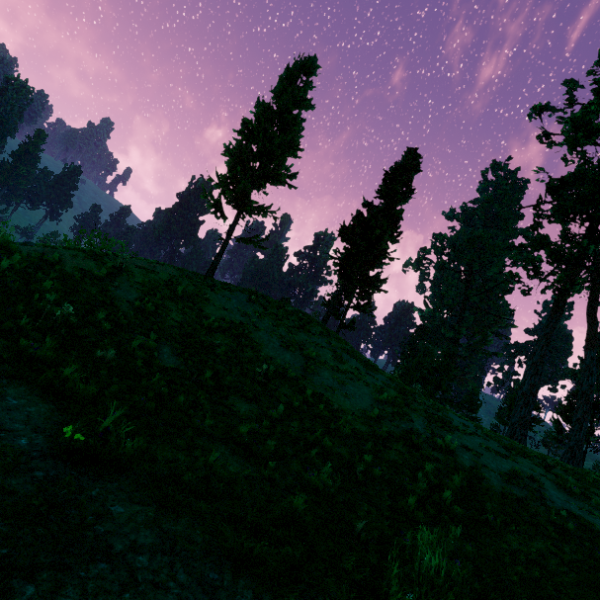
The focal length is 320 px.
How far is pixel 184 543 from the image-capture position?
240 centimetres

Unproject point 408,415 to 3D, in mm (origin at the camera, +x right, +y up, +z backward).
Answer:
(4229, -4514, -12445)

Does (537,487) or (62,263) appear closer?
(537,487)

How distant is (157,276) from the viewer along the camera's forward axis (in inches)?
575

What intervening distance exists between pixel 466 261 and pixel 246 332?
53893 mm

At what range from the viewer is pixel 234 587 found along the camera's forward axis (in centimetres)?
213

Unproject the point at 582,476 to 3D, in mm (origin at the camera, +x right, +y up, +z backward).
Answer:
(11561, -7246, -13187)

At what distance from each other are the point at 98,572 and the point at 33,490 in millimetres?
921

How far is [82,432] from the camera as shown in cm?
311

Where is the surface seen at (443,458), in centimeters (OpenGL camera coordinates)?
(437, -484, -978)

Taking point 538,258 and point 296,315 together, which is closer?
point 296,315

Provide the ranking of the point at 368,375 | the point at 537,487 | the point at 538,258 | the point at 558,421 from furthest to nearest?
the point at 558,421 > the point at 538,258 > the point at 368,375 > the point at 537,487

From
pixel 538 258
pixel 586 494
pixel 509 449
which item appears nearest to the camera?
pixel 586 494

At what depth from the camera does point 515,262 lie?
63.3 m

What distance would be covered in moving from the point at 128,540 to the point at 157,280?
520 inches

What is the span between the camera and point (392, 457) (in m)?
8.82

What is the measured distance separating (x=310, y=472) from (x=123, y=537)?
12.4 ft

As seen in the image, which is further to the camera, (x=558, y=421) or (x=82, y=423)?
(x=558, y=421)

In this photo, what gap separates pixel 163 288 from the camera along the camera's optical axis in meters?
13.8

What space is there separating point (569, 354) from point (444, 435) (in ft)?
253

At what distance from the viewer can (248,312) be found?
50.3ft

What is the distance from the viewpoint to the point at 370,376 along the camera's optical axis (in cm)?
1550

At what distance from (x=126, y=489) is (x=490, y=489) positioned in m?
9.29
